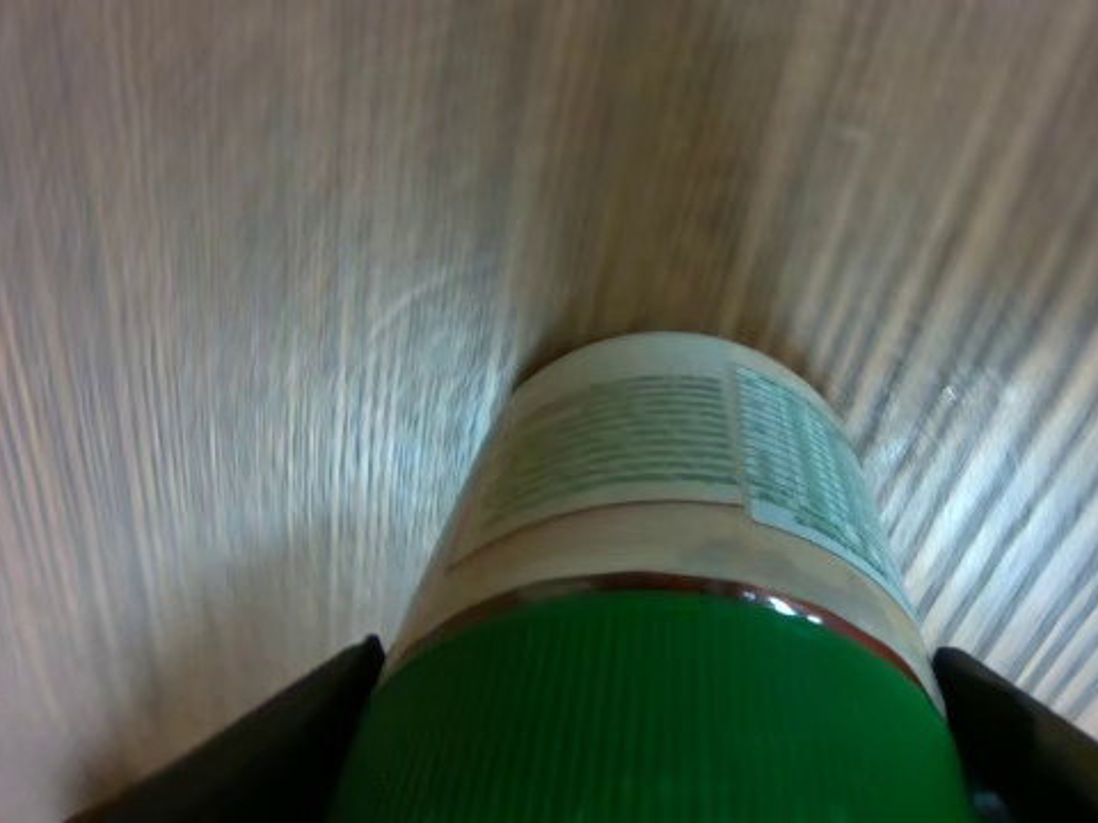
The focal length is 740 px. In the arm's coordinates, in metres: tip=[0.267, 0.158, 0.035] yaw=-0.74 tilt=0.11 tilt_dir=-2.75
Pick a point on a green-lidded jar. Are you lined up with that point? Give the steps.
Green-lidded jar: at (664, 490)
Spot straight below the gripper: (669, 468)
Offset right in the picture ≈ 0.001 m
Offset up in the picture ≈ 0.028 m (measured parallel to the ground, though from here the point appears below the landing spot)
Picture right, in the arm's axes = (cos(yaw), sin(yaw)) = (cos(-0.74), sin(-0.74)) = (0.738, -0.674)
Picture up, in the arm's axes = (-sin(yaw), cos(yaw)) = (0.674, 0.738)
Move = offset right × picture right + offset up × picture up = 0.001 × (0.738, -0.674) + 0.028 × (0.674, 0.738) = (0.020, 0.020) m
Goal = tip + move = (0.267, 0.158) + (0.020, 0.020) = (0.287, 0.178) m
Distance to move = √(0.020² + 0.020²) = 0.028 m
Lined up (within 0.02 m)? 0.028 ≥ 0.02, so no
